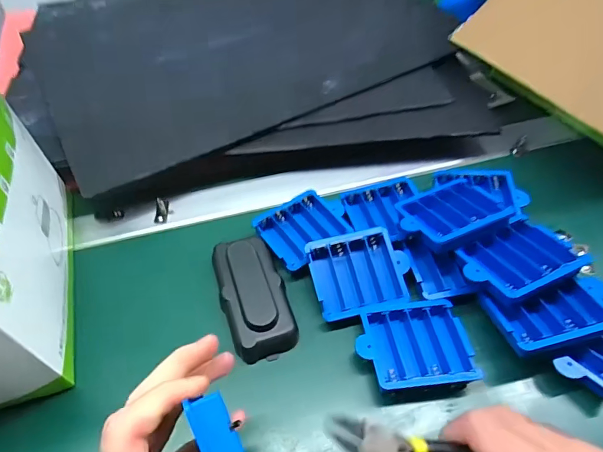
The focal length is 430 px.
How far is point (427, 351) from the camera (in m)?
0.305
